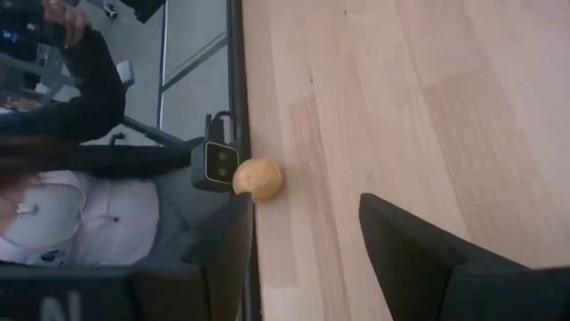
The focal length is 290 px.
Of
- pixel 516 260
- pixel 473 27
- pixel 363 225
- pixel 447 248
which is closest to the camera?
pixel 447 248

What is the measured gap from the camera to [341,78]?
28.3 centimetres

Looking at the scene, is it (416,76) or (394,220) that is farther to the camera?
(416,76)

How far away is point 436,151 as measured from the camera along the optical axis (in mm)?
214

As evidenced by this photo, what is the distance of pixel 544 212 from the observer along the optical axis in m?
0.169

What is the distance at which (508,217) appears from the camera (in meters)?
0.179

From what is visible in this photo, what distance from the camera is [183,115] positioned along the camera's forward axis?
7.421 feet

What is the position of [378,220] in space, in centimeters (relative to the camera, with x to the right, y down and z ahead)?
(2.9, 1.9, 8.8)

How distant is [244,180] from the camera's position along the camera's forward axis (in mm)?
282

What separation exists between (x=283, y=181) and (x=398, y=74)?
148 mm

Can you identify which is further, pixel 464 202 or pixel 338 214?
pixel 338 214

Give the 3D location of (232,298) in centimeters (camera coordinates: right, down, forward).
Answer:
(-1.1, 3.0, 6.2)

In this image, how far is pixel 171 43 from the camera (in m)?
2.807

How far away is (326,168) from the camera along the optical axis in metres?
0.271

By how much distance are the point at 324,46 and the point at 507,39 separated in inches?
6.26

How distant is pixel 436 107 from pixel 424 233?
18.0cm

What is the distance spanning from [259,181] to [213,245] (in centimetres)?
21.3
